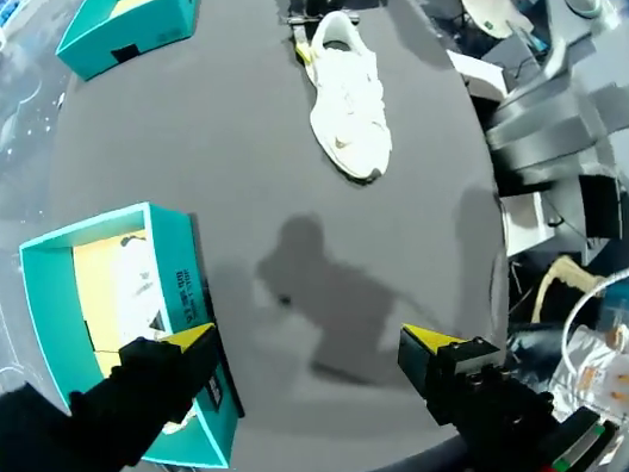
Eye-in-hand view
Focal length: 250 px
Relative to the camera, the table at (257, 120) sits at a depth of 38 cm.
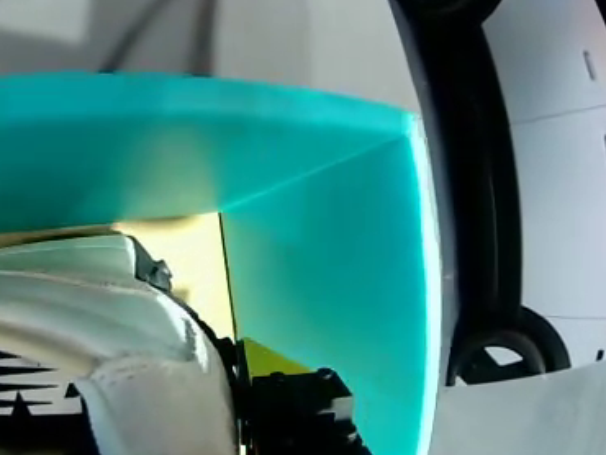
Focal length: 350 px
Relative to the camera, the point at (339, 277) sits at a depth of 14 cm.
